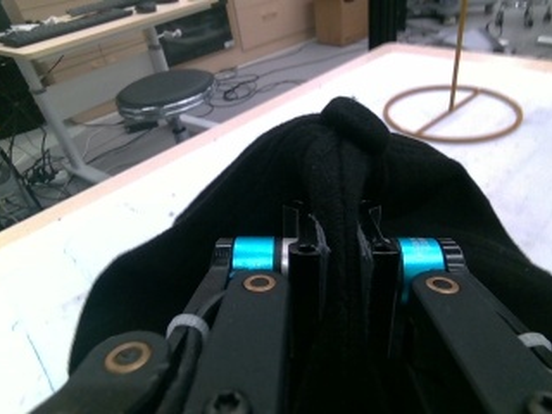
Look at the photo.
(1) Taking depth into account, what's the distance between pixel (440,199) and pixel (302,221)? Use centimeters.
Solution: Straight-line distance, pixel (440,199) to pixel (302,221): 6.5 centimetres.
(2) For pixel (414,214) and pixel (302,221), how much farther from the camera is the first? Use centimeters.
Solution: Behind pixel (302,221), at a greater camera distance, sits pixel (414,214), by 3.6 centimetres.
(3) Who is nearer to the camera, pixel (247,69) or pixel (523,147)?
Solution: Of pixel (247,69) and pixel (523,147), the shallower in depth is pixel (523,147).
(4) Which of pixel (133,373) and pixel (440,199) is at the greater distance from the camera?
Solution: Of pixel (133,373) and pixel (440,199), the one farther from the camera is pixel (440,199).
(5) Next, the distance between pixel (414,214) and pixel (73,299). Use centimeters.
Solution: The real-world distance between pixel (414,214) and pixel (73,299) is approximately 27.0 centimetres.
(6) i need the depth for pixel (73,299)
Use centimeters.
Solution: The distance between the camera and pixel (73,299) comes out to 29.2 centimetres.
